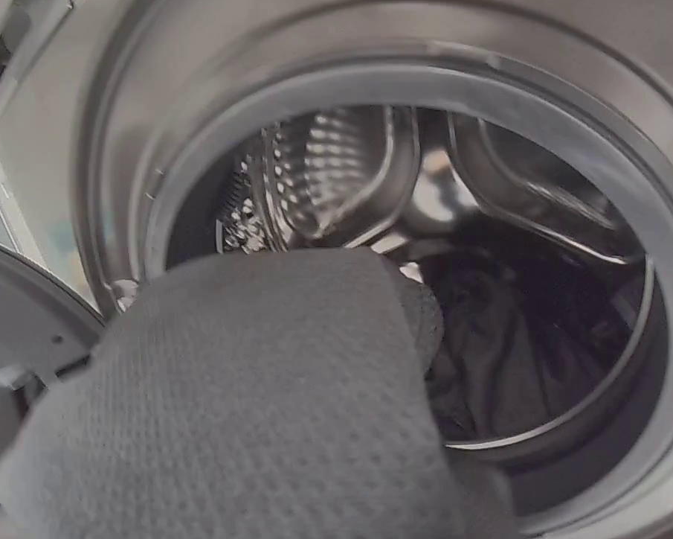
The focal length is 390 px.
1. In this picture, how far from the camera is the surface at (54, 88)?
19.4 cm
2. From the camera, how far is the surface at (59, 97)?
19.6 cm
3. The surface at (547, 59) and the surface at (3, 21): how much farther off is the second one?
6.4 cm
